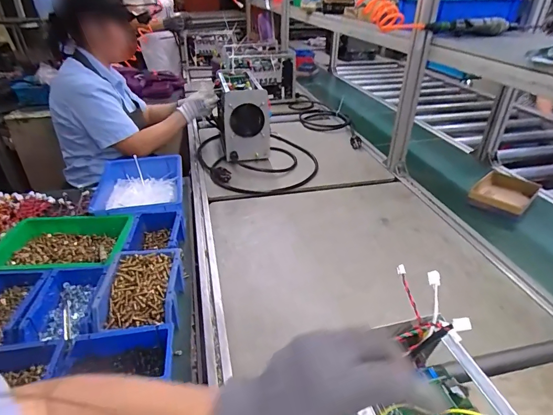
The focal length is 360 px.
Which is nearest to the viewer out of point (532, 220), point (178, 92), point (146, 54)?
point (532, 220)

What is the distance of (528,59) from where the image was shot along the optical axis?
0.710m

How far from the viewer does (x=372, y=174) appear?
46.70 inches

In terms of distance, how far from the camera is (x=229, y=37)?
2330mm

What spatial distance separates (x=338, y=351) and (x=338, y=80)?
2.402 m

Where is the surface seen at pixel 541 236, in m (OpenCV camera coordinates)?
(0.653, 0.071, 0.906)

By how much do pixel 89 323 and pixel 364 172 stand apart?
0.920 meters

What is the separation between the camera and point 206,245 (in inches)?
33.48

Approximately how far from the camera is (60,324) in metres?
0.590

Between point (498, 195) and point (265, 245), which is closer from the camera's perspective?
point (265, 245)

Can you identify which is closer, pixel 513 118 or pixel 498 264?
pixel 498 264

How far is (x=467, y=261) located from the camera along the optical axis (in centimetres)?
81.2

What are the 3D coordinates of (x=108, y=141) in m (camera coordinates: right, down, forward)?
(-0.547, -0.214, 1.174)

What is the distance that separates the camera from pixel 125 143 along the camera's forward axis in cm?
118.3

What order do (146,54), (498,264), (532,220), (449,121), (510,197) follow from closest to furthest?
(498,264) < (532,220) < (510,197) < (449,121) < (146,54)

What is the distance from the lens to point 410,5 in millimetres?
1119

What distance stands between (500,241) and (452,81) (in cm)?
159.4

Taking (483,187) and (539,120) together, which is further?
(539,120)

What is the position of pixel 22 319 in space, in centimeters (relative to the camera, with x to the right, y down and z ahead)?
(-38.5, 16.9, 53.8)

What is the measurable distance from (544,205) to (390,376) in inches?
37.13

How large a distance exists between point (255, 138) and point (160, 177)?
1.102 ft

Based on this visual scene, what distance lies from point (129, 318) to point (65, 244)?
0.317 meters

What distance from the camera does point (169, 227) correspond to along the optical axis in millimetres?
830
